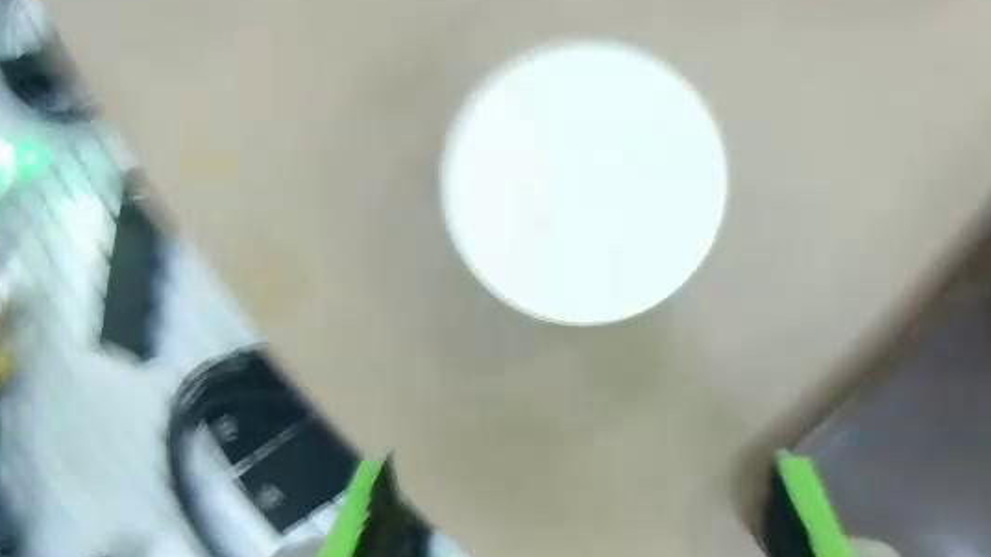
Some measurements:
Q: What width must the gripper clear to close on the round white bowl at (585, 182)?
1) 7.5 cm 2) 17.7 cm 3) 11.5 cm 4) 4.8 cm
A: 3) 11.5 cm
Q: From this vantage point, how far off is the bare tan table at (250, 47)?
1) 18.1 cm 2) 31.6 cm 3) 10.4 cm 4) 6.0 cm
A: 2) 31.6 cm
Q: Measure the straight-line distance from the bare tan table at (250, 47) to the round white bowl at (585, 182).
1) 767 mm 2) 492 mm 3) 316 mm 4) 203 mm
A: 4) 203 mm
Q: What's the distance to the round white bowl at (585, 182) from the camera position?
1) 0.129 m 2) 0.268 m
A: 2) 0.268 m
